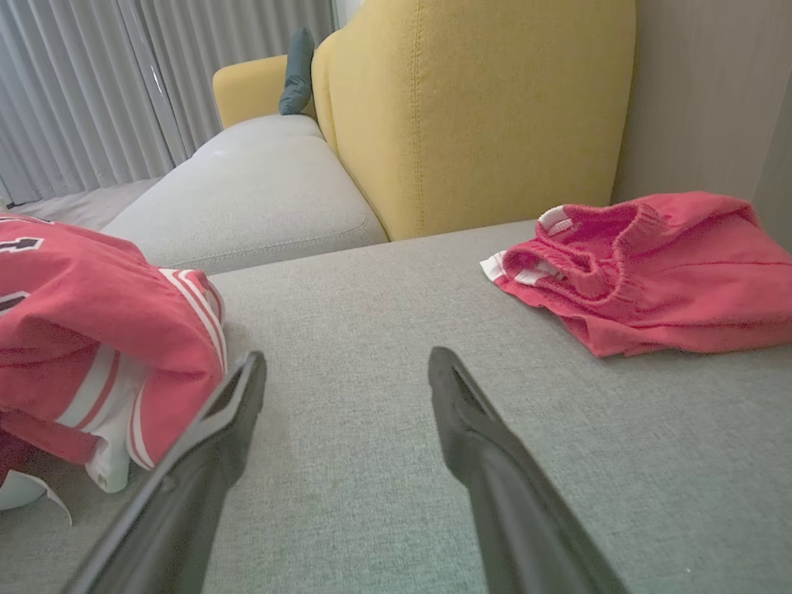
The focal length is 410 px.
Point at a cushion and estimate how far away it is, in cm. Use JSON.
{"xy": [297, 75], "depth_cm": 214.9}
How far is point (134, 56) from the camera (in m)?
3.106
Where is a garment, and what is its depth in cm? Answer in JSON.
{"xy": [28, 330], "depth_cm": 15.6}
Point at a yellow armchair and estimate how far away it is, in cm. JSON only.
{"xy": [473, 108], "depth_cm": 48.9}
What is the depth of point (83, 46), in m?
3.024
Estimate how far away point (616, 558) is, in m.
0.149
